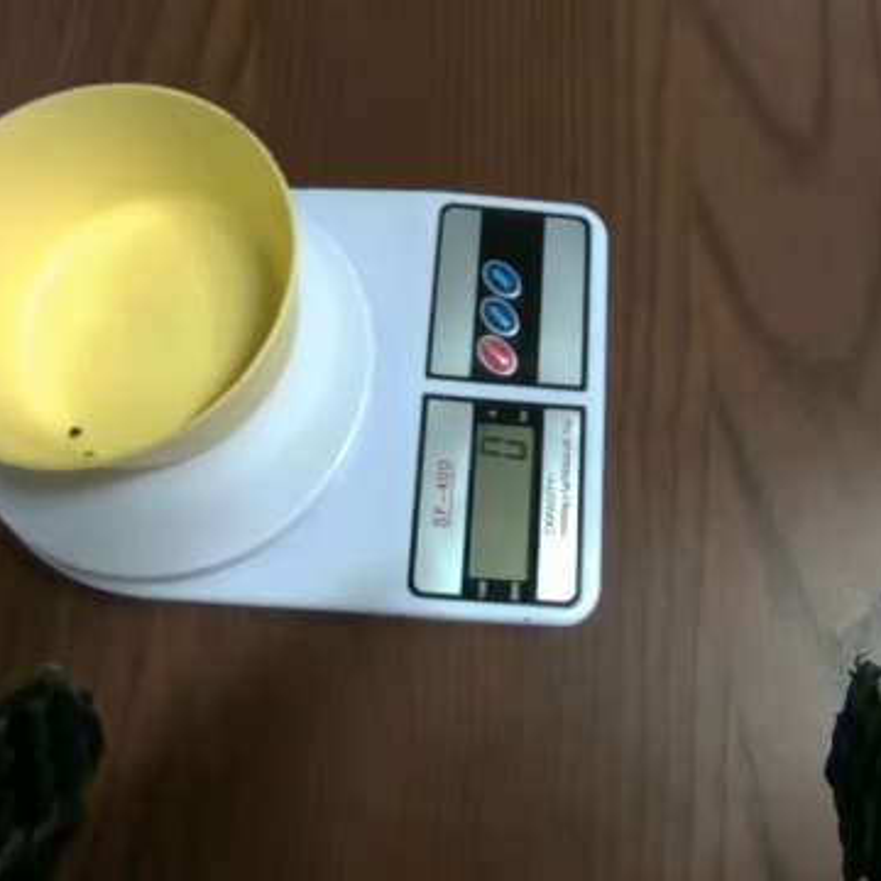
I need to know whether the white scale located at (x=380, y=319) is less than 10 cm from the hand's fingertips. Reply YES or NO.
NO
What left-right shift would put the TCP in line with the pale-yellow bowl located at (x=84, y=270)? No need to be exact.
left by 13 cm
In the approach direction, what's the distance between the fingertips and the pale-yellow bowl located at (x=84, y=270)? No need to be exact.
approx. 19 cm
